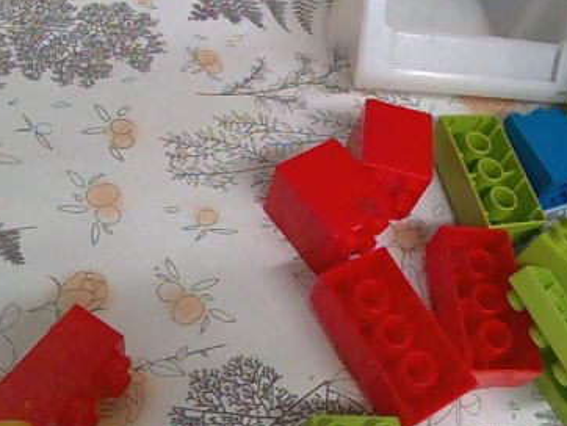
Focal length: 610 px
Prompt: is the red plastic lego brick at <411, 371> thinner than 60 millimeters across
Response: Yes.

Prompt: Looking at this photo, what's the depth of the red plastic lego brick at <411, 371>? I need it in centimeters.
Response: 22.2 centimeters.

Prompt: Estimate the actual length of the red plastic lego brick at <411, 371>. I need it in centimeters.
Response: 6.3 centimeters.

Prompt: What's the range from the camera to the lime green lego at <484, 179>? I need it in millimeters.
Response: 279 millimeters.

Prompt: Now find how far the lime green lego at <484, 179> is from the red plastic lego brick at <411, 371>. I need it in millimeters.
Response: 102 millimeters.

